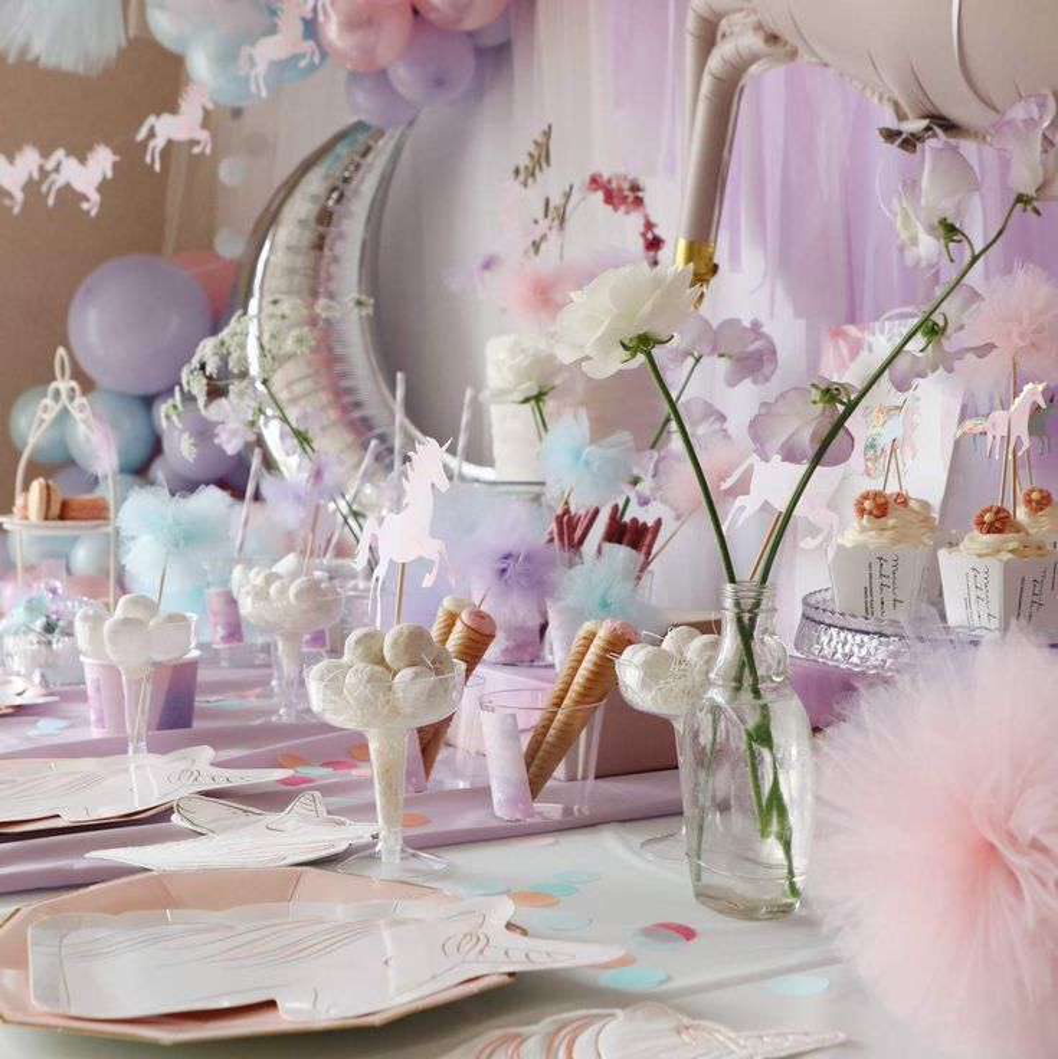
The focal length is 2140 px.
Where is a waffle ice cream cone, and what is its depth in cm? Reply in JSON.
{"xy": [580, 701], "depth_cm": 126.9}
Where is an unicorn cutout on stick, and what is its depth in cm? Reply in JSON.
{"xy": [408, 520], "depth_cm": 129.1}
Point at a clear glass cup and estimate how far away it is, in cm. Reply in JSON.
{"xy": [386, 751], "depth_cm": 115.3}
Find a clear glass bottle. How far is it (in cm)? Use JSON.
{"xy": [749, 771], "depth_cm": 106.3}
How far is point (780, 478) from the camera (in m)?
1.284
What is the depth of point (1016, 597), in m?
1.318
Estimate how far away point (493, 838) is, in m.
1.220
